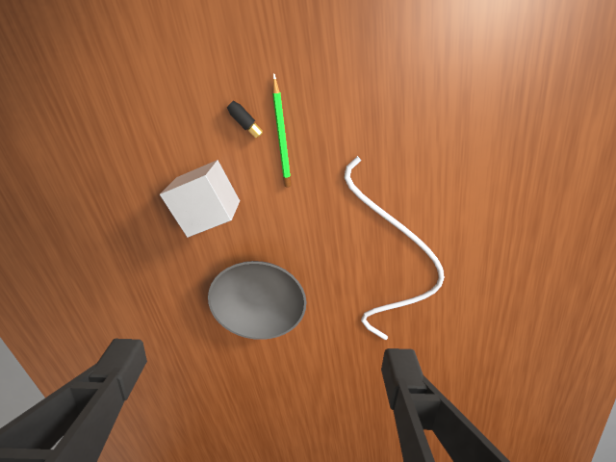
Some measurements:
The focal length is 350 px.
The block @ (201, 198) to the bowl @ (257, 300), how far?
(1) 0.052 meters
(2) 0.182 meters
(3) 0.028 meters
(4) 0.097 meters
2
In this picture, how far from the camera is the bowl @ (257, 300)?
(1) 2.224 meters
(2) 1.032 meters
(3) 0.479 meters
(4) 0.222 meters
3
For this image, determine the depth of the plug @ (243, 118).
(1) 3.453 meters
(2) 0.357 meters
(3) 0.761 meters
(4) 1.621 meters
2
